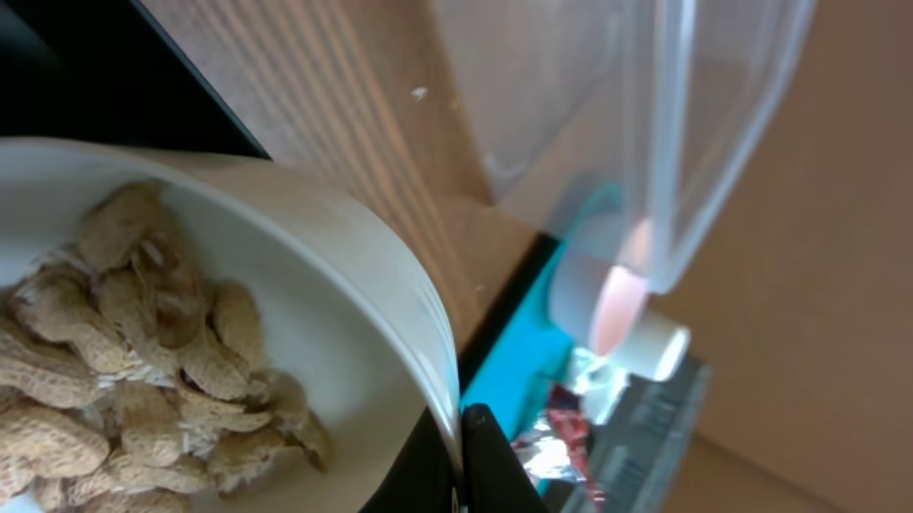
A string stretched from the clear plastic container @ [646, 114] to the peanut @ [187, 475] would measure sixteen centimetres.
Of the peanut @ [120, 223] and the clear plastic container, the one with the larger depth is the clear plastic container.
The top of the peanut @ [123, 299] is three centimetres above the table.
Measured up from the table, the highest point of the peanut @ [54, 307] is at three centimetres.
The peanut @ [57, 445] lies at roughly eleven centimetres from the camera.
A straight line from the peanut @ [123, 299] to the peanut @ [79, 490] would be five centimetres long.
